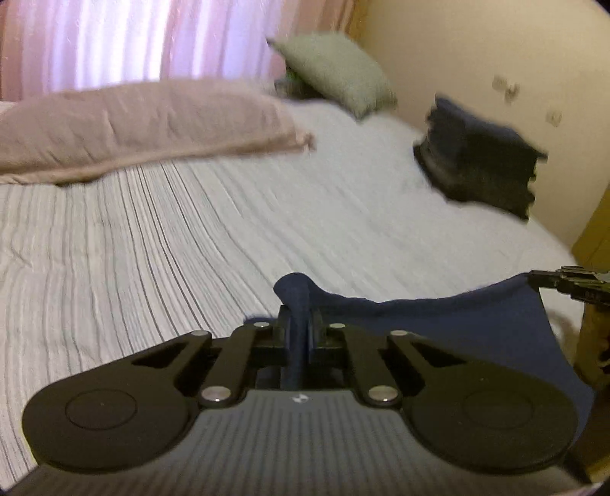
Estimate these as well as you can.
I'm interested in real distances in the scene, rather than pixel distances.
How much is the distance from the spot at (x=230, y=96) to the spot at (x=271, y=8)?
Approximately 1.48 metres.
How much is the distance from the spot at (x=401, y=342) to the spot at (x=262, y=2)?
Approximately 1.91 metres.
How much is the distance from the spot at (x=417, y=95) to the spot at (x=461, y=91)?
Approximately 0.32 metres.
